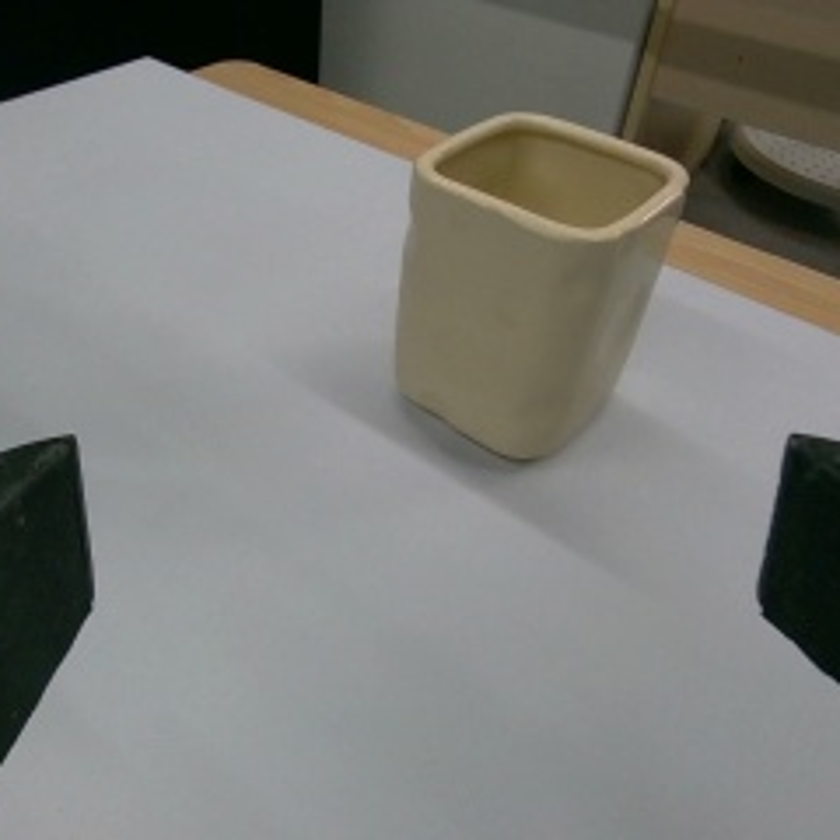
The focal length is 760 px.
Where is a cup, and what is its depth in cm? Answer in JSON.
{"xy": [530, 278], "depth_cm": 24.8}
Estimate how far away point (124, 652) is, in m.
0.244
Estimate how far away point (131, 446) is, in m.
0.311
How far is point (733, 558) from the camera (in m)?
0.279
